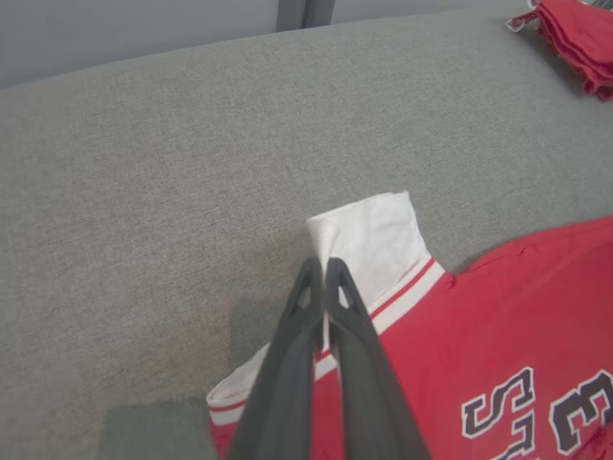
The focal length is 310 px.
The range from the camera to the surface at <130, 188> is 21.0 cm.
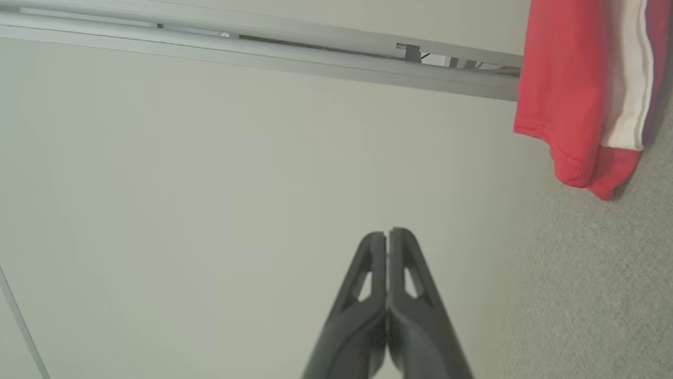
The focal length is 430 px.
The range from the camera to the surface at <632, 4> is 21.8 cm.
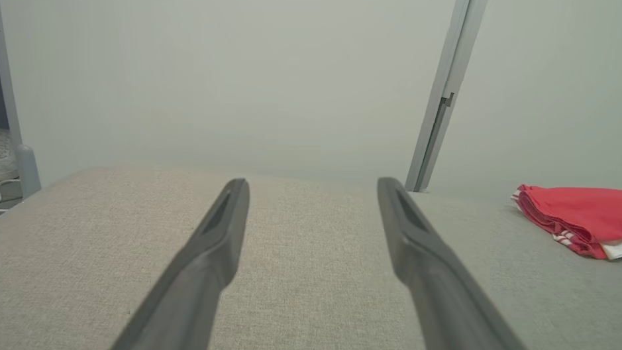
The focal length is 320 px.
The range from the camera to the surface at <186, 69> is 72.0 cm.
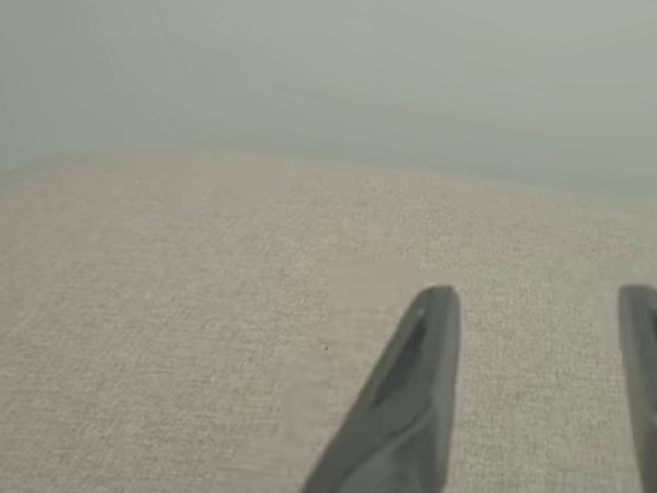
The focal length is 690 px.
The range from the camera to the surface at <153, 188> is 47.1 cm.
